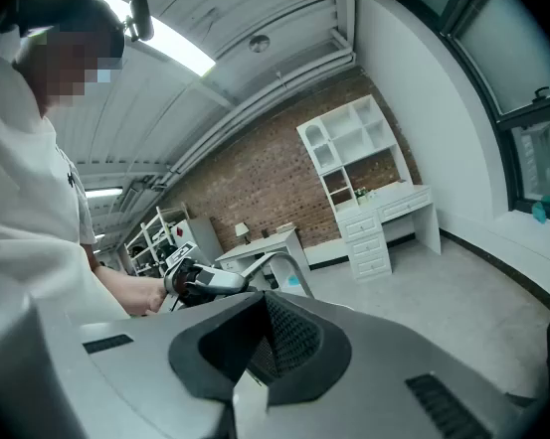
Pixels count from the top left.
Between the spot at pixel <402, 170> and the spot at pixel <299, 136>, what's closest to the camera? Answer: Going with the spot at pixel <402, 170>.
Compute the depth difference, the spot at pixel <236, 181> minus the spot at pixel <340, 211>. Answer: 0.59 m.
If I'm looking through this camera, how far away is the spot at pixel <262, 175>? Answer: Its depth is about 2.09 m.
Depth to the spot at pixel <275, 178>, please. Answer: That's 2.04 m.
Tell me the distance from the viewpoint to the spot at pixel <239, 257>. Answer: It's roughly 1.86 m from the lens.
